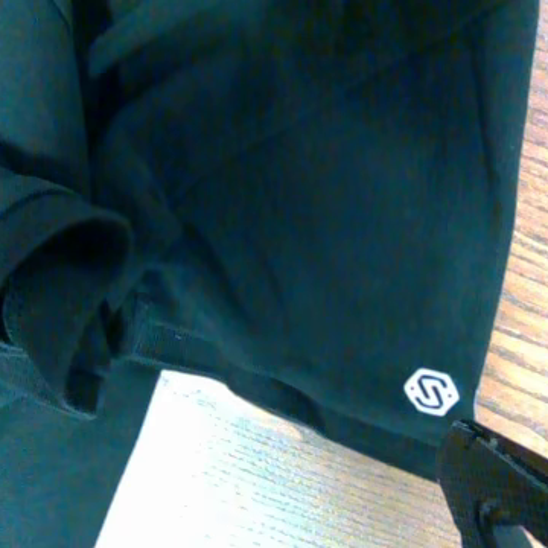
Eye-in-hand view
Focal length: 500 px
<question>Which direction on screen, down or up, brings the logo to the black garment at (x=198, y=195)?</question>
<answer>up</answer>
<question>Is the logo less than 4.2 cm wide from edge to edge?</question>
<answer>yes</answer>
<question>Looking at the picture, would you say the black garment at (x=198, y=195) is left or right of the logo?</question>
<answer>left</answer>
